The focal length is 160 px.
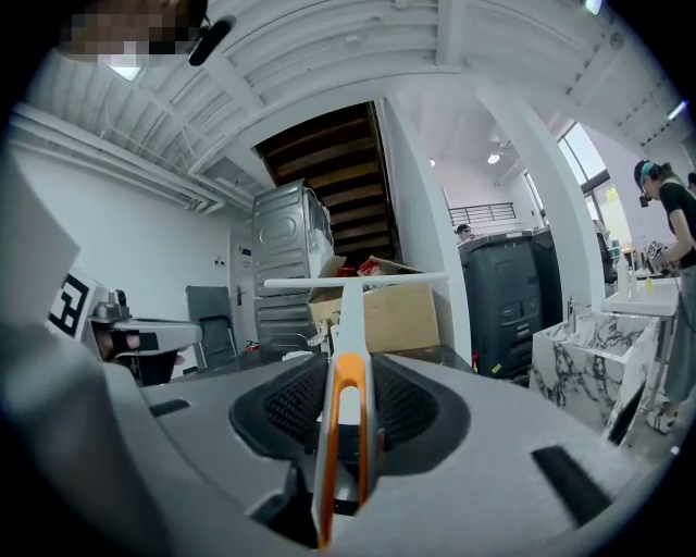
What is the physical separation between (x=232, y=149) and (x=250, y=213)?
1713 mm

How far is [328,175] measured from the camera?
5.827ft

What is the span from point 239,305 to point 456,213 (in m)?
6.784

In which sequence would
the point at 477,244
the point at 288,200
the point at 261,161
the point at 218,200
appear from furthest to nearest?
the point at 218,200 > the point at 261,161 > the point at 288,200 > the point at 477,244

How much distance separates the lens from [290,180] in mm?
1795

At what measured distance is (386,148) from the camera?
1709 mm

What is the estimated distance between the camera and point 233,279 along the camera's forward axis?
2.383 metres

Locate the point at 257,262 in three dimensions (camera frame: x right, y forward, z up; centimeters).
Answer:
(-69.3, 113.1, 8.4)

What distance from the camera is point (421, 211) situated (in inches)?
41.05

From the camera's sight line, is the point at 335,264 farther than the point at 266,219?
No

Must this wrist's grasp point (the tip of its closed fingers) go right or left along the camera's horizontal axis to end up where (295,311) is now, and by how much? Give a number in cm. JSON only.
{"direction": "left", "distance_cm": 35.3}

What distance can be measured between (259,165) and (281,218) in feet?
3.681

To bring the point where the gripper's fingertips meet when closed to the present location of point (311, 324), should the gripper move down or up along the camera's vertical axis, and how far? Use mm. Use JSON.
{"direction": "down", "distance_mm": 274}

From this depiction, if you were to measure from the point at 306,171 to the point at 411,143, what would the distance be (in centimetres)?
127.1

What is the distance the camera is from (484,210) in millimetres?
4616

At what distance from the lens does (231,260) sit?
7.882ft

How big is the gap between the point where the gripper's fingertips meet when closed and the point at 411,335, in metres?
0.606

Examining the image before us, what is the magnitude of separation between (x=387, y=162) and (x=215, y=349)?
129.75 inches

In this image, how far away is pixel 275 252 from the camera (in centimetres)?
110.1

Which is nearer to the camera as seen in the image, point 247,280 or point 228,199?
point 228,199

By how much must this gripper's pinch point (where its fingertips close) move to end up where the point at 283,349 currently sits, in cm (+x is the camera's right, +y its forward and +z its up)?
(-45.4, 92.4, -47.4)

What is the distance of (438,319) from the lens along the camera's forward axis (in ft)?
3.318

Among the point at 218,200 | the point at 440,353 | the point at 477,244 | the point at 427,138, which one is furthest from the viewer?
the point at 427,138

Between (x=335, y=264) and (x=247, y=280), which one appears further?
(x=247, y=280)

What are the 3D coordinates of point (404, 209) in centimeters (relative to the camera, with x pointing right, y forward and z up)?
(60.2, 169.8, 71.6)

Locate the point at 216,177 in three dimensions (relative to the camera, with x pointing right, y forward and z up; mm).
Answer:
(-1630, 1509, 1181)

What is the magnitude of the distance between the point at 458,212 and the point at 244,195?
20.808 ft
